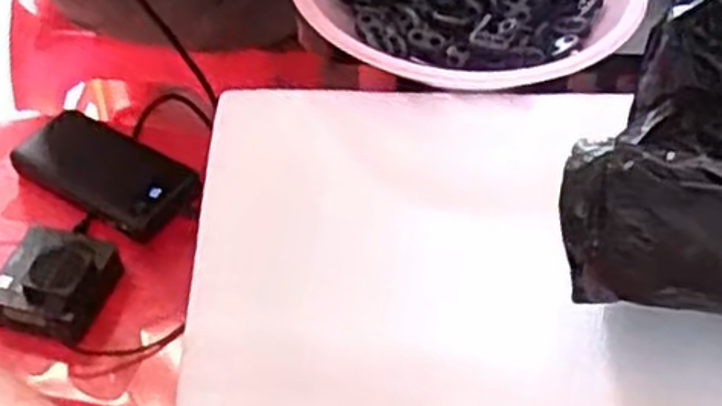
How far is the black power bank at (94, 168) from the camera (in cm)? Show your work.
Edge pixels: (34, 132), (181, 213)
Real size ≈ 13.7 cm
Size in pixels = √((181 - 34)² + (213 - 132)²) = 168 px
Focal length ≈ 960 px
Depth = focal length · real size / size in pixels = 960 · 13.7 / 168 = 78.3 cm
